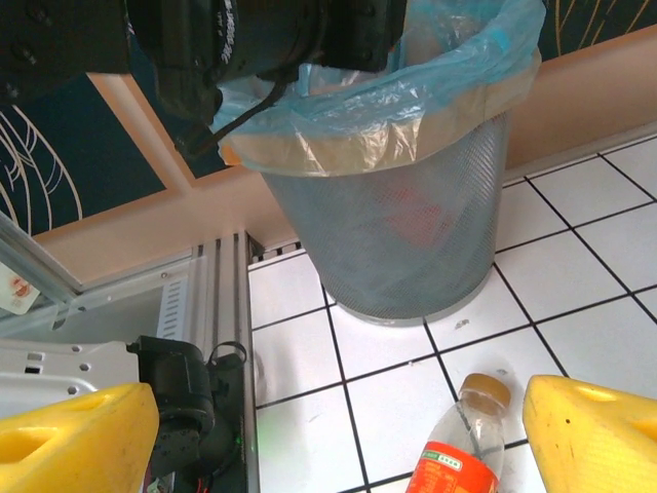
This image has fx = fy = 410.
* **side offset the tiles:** right: 23.4 centimeters
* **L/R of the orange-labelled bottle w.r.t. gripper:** right
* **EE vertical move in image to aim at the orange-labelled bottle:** down
